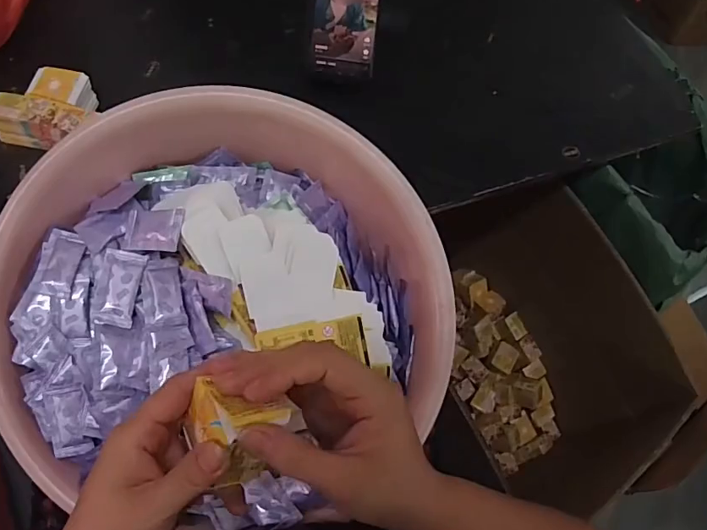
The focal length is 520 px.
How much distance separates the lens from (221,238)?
14.09 inches

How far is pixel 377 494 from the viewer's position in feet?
0.829

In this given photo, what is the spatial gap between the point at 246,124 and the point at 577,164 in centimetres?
41.6

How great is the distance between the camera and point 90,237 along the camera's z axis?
0.361 m

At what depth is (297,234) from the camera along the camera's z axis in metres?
0.372

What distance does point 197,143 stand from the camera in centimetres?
40.7

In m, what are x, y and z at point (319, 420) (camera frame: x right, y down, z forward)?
(-0.018, 0.091, 0.296)

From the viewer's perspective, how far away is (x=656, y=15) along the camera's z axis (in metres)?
1.411

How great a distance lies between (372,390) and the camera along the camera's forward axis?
25.3cm

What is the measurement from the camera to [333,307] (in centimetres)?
37.6

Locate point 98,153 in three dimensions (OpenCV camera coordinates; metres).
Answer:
(-0.192, -0.087, 0.358)

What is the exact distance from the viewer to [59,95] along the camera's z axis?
0.488m

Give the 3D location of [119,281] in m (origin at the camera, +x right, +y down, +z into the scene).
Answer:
(-0.172, 0.012, 0.357)
